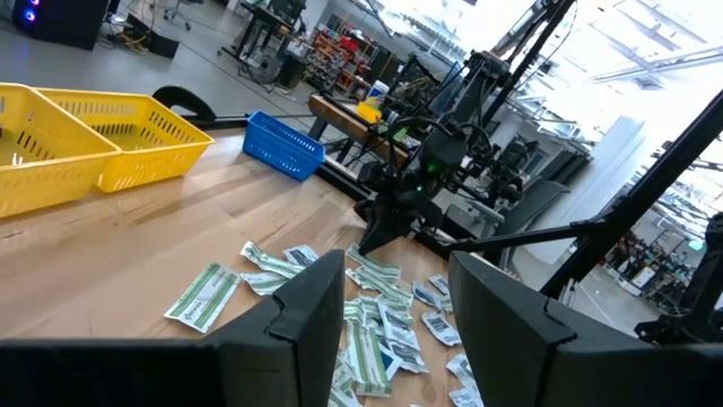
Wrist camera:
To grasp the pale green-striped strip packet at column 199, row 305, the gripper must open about 34mm.
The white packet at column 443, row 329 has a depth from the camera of 496mm.
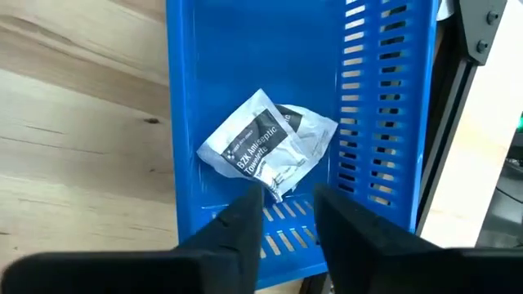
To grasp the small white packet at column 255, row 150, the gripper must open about 51mm.
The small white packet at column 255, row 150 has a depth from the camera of 138mm.
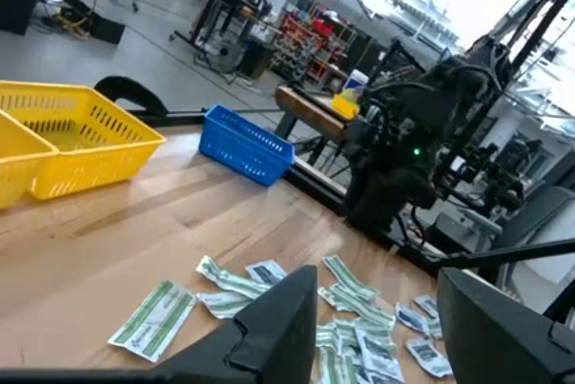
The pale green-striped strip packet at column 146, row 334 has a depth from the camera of 302mm.
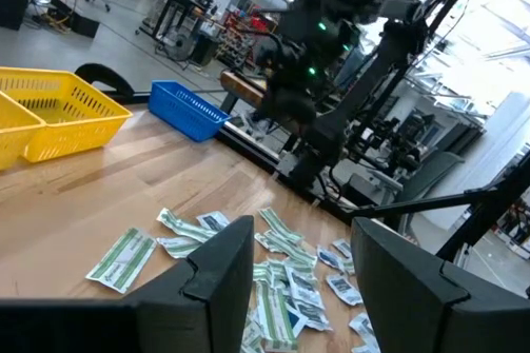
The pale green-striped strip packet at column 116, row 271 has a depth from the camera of 302mm.
